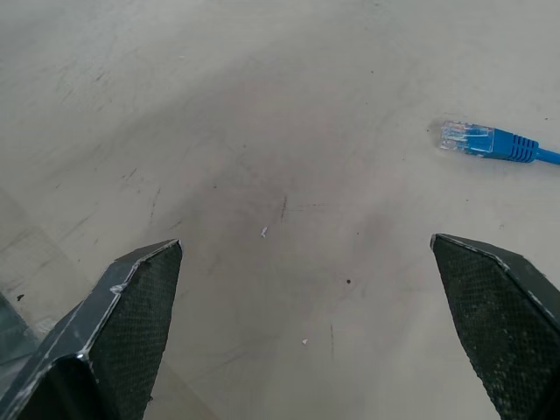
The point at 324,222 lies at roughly 5 in from the camera.
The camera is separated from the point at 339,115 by 6 in.
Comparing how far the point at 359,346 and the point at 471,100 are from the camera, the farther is the point at 471,100.
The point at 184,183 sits 5 in from the camera.
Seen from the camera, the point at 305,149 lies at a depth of 6 in.
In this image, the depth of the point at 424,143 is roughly 6 in.
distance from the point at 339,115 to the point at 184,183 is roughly 3 in
